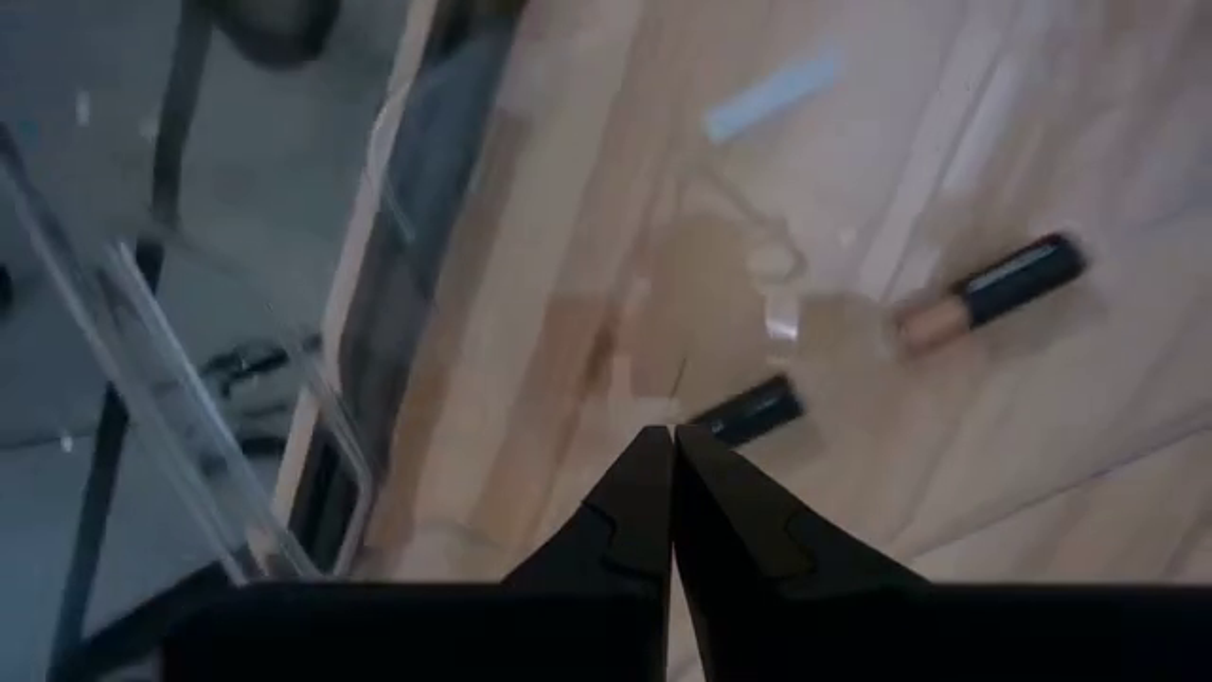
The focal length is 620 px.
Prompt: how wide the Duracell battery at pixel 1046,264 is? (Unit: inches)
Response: 0.6 in

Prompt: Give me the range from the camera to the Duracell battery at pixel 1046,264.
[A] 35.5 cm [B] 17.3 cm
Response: B

